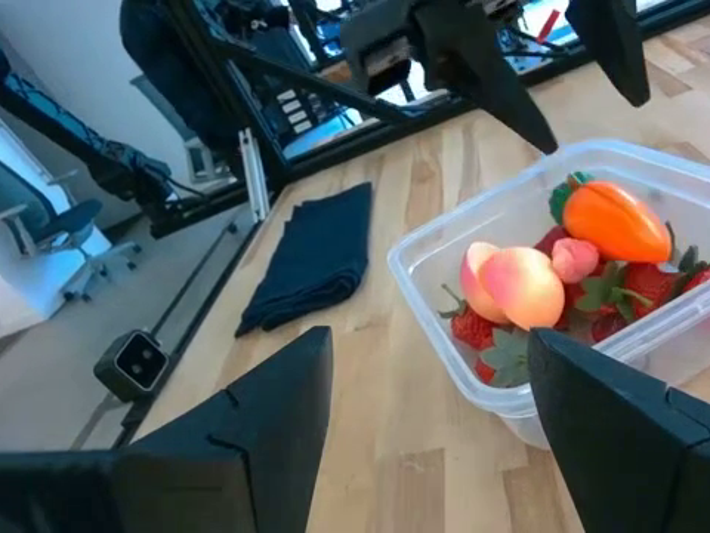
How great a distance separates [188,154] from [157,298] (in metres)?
1.05

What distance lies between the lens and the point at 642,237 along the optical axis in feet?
0.71

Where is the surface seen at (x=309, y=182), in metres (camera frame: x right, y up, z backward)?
(-0.071, 0.135, -0.789)

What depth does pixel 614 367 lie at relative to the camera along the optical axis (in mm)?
81

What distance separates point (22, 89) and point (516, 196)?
28.54 inches

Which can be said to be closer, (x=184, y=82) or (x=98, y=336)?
(x=184, y=82)

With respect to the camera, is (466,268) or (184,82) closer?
(466,268)

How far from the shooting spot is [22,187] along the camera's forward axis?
4191 mm

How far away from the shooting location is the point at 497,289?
0.789 ft

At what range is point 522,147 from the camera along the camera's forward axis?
0.53 m

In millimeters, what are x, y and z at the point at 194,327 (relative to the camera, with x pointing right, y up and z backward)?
(-174, -67, -545)

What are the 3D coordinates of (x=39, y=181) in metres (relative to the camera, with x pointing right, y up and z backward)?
(-2.664, 0.722, -4.313)

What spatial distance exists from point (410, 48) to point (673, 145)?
28.5 cm

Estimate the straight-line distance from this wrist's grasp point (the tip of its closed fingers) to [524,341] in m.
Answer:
0.16

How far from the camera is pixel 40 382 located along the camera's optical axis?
3.30 metres

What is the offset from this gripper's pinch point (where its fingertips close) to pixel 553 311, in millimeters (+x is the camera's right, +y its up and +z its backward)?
(79, -4, -124)

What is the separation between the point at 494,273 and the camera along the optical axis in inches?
9.57

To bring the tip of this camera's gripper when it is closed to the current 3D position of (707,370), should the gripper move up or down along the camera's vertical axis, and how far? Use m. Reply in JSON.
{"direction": "down", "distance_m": 0.033}

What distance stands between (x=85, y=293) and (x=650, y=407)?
5.01 meters

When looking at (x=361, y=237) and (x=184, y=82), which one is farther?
(x=184, y=82)

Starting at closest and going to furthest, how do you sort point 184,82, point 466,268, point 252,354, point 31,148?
1. point 466,268
2. point 252,354
3. point 184,82
4. point 31,148

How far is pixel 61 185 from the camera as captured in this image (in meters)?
4.51

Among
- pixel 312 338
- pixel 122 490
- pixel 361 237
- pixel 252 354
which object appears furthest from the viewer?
pixel 361 237

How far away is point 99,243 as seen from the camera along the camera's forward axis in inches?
189.87

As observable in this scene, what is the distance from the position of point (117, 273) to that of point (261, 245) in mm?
4385

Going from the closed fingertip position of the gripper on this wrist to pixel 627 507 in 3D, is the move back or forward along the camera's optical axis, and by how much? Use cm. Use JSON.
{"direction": "back", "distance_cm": 3.9}

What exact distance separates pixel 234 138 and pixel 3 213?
406.9 centimetres
